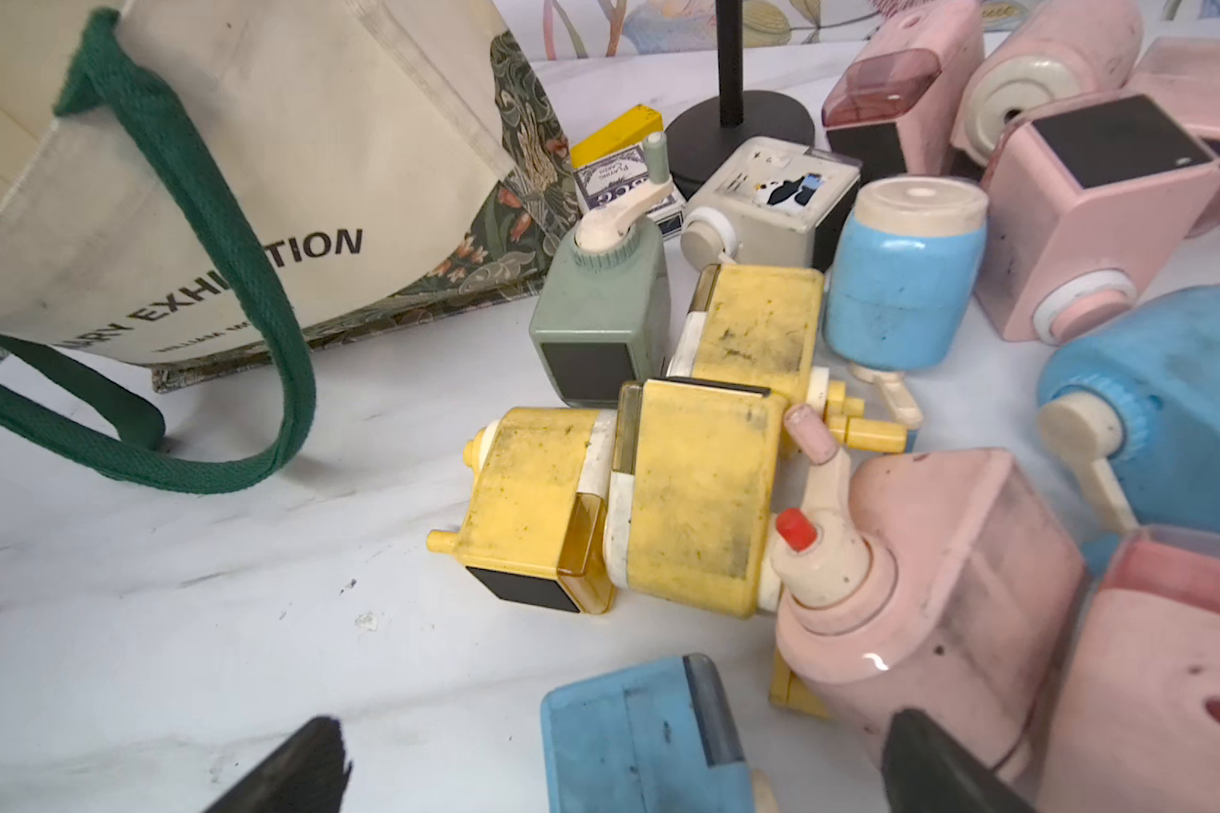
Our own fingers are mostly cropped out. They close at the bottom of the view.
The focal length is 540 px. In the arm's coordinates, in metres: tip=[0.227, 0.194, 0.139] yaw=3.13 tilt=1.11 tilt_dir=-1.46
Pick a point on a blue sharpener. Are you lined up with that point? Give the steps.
Blue sharpener: pixel (645, 808)
Spot straight below the gripper: (668, 799)
Gap right in the image ≈ -0.006 m
Gap up in the image ≈ -0.002 m
Image right, in the arm's axes = (cos(yaw), sin(yaw)) = (cos(3.13), sin(3.13)) = (-1.000, 0.012)
Image up, in the arm's axes = (-sin(yaw), cos(yaw)) = (-0.012, -1.000)
Move = gap right * image right + gap up * image up = -0.006 * (-1.000, 0.012) + (-0.002) * (-0.012, -1.000) = (0.006, 0.002) m
New position = tip + move = (0.227, 0.194) + (0.006, 0.002) = (0.233, 0.196) m
Length of the move = sqrt(0.006^2 + 0.002^2) = 0.006 m
Lined up (within 0.02 m)? 0.006 < 0.02, so yes
